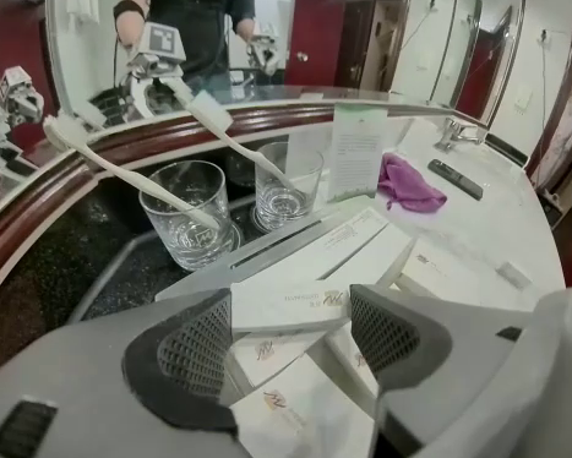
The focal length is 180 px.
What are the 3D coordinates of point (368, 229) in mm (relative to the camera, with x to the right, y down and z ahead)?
(83, 2, 179)

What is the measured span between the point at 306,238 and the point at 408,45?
5.818ft

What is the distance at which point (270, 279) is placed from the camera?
5.47 inches

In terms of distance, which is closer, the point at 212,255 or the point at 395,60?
the point at 212,255

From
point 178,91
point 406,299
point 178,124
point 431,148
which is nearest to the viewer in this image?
point 406,299

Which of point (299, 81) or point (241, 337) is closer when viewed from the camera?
point (241, 337)

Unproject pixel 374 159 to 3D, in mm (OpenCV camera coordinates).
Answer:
(139, -105, 257)

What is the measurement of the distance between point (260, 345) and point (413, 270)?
137 millimetres

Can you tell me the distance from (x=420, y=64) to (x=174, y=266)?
180.6cm

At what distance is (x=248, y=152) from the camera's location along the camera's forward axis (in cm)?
14.3

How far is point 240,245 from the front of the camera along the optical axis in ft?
0.720

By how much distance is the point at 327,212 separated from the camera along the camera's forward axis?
19.9 centimetres

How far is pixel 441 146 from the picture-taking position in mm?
568

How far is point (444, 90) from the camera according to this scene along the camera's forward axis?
838mm

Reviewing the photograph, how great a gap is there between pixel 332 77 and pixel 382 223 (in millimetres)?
2077

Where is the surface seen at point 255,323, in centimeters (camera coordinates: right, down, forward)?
(-1.9, 6.1, 11.4)

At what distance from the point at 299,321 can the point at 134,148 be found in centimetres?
19.5

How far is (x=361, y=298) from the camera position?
0.352 feet

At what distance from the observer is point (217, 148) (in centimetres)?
18.2

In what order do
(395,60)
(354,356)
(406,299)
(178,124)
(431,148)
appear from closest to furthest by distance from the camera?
(406,299) → (354,356) → (178,124) → (431,148) → (395,60)

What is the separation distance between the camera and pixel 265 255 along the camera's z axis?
15.6 centimetres

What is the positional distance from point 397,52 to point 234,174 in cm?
175.2

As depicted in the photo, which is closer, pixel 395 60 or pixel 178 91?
pixel 178 91
